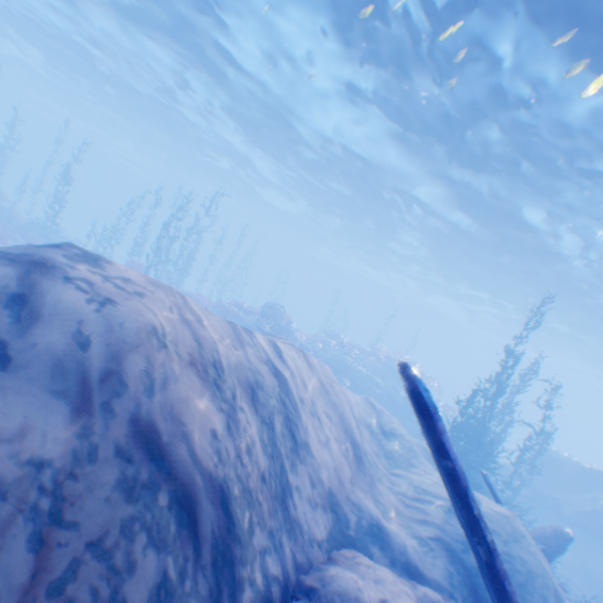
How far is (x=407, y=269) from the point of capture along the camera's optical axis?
159ft

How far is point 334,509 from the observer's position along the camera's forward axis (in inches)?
281

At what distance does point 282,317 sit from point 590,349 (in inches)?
1199

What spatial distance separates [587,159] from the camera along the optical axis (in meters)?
16.6

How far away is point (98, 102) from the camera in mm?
46233

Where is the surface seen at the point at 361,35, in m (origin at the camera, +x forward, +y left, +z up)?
(16.34, -1.84, 8.47)

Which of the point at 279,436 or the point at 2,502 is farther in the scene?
the point at 279,436

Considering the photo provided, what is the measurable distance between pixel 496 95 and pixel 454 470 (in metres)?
14.1

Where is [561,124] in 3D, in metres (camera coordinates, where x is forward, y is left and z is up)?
(15.58, -7.92, 5.31)

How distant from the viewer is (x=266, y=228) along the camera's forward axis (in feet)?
237

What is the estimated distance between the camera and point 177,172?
6277 centimetres

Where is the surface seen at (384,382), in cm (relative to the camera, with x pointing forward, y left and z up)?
(2896, -506, -523)

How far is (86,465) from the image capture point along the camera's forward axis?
135 inches

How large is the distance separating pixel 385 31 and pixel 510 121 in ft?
16.7

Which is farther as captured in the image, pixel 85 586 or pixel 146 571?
pixel 146 571

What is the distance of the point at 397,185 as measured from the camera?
27.5 meters

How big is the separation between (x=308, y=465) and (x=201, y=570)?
3.12 metres

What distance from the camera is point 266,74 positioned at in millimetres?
22453

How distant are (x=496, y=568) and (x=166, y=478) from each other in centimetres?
391

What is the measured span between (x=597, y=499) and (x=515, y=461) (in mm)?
6785

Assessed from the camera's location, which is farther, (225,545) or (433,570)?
(433,570)

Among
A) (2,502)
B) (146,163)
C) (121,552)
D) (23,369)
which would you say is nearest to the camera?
(2,502)

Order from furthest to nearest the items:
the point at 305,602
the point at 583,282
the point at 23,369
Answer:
the point at 583,282
the point at 305,602
the point at 23,369
